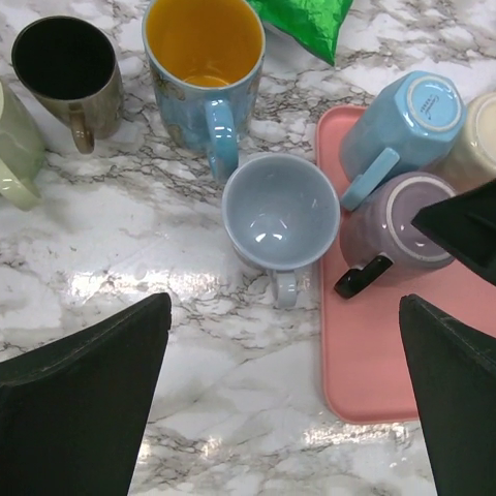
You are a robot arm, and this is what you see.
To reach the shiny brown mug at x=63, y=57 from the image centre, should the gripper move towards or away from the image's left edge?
towards
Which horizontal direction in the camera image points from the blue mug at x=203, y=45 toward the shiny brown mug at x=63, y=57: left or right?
left
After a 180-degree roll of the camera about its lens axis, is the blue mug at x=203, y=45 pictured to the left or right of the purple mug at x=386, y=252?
right
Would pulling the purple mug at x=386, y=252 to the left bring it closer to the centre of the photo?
yes
